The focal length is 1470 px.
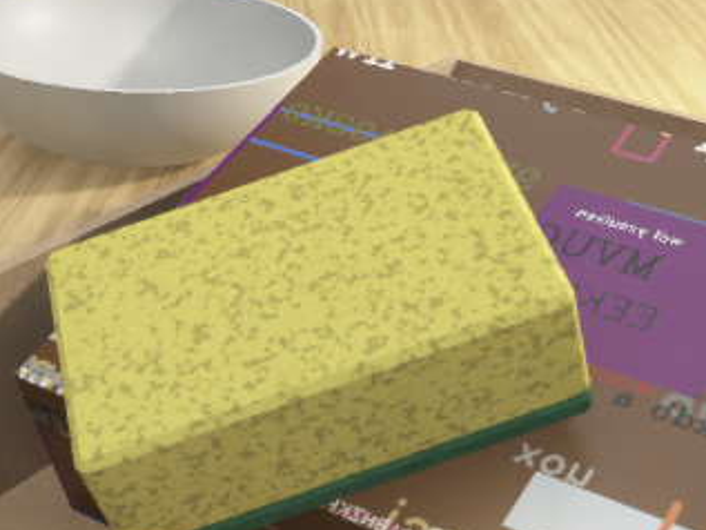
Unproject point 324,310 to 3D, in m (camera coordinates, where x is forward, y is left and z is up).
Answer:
(0.326, 0.006, -0.010)

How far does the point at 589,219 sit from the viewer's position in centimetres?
40.4

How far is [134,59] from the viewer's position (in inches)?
29.89

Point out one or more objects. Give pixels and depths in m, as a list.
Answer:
- sponge [310, 337]: 0.321 m
- bowl [130, 54]: 0.760 m
- box [687, 468]: 0.338 m

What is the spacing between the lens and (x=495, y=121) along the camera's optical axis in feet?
1.44

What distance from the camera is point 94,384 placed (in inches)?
12.84

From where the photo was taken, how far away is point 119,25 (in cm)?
76.2

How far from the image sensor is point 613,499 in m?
0.33

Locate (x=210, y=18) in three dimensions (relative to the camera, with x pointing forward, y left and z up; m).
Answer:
(0.761, 0.074, 0.127)

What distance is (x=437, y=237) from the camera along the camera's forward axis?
1.097ft

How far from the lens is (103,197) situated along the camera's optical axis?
64.2cm
